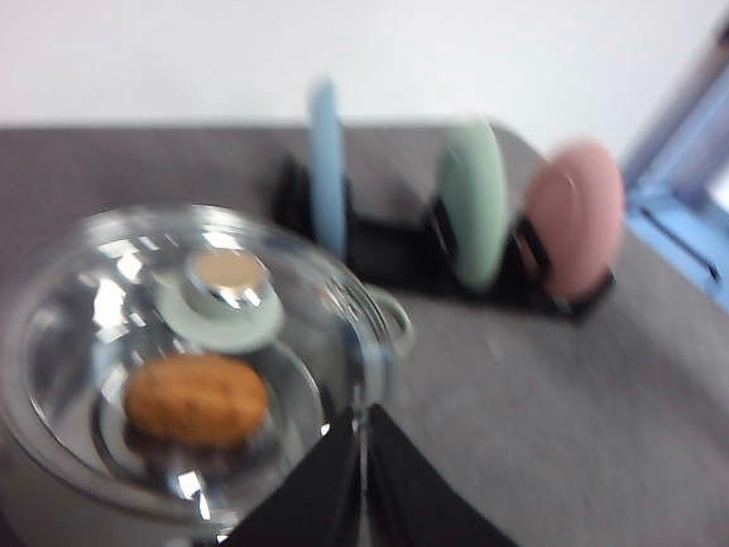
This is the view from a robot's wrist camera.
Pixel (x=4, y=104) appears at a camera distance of 65.5 cm.
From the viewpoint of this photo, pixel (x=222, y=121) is 83.2 cm away.
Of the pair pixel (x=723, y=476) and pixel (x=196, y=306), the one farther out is pixel (x=723, y=476).
